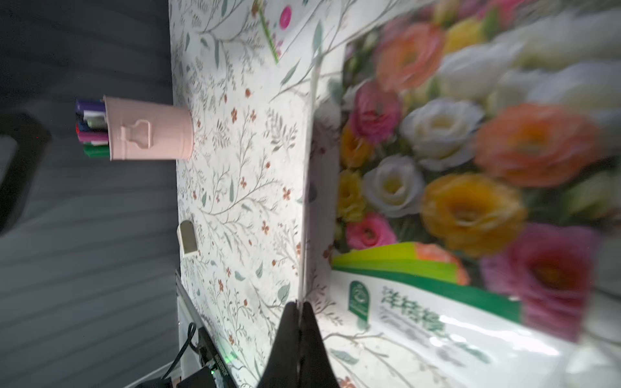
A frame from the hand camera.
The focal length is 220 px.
Locate the rose-like-bloom packet and estimate the distance from the camera (metres).
Answer: x=437, y=167, 0.113 m
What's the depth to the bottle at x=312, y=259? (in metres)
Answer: I don't see any bottle in this image.
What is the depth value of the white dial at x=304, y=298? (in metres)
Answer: I can't find the white dial in this picture.
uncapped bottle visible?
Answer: No
